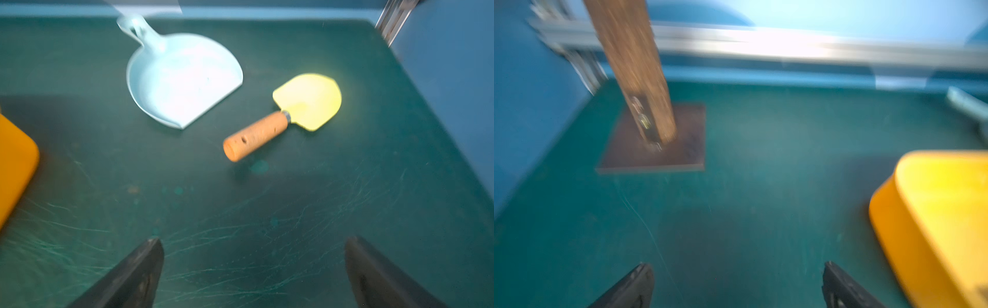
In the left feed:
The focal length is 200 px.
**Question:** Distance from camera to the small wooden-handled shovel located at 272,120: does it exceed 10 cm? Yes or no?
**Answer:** yes

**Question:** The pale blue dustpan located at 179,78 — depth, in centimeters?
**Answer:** Approximately 27.6 cm.

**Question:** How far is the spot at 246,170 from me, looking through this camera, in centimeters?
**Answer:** The camera is 22.1 cm from the spot at 246,170.

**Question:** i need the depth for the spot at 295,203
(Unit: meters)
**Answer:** Its depth is about 0.205 m.

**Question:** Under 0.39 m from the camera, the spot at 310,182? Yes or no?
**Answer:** yes

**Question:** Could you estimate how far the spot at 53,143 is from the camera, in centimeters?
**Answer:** The camera is 22.7 cm from the spot at 53,143.

